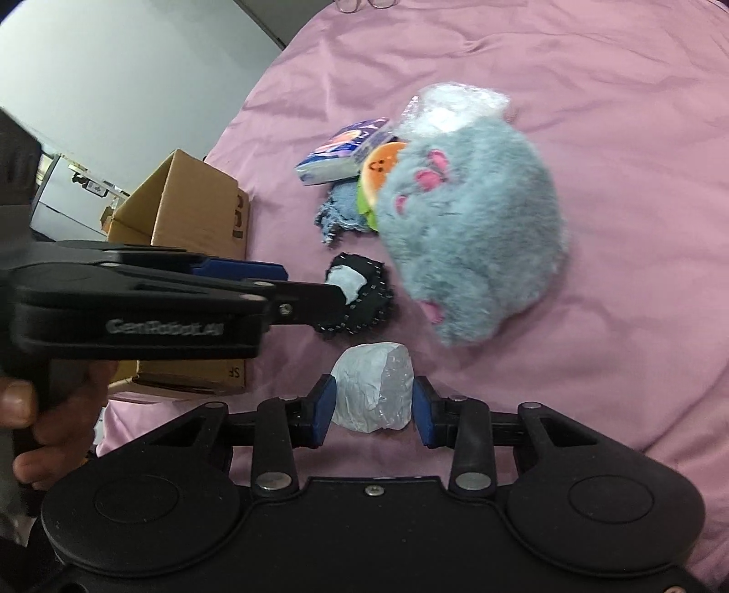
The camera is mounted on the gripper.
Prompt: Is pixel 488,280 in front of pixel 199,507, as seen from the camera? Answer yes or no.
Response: No.

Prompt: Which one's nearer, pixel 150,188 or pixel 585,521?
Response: Pixel 585,521.

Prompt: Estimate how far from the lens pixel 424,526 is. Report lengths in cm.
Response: About 4.6 cm.

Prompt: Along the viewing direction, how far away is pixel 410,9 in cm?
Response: About 29.4 cm.

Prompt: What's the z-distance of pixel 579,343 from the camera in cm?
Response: About 13.3 cm.

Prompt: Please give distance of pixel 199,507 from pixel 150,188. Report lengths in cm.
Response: About 32.9 cm.

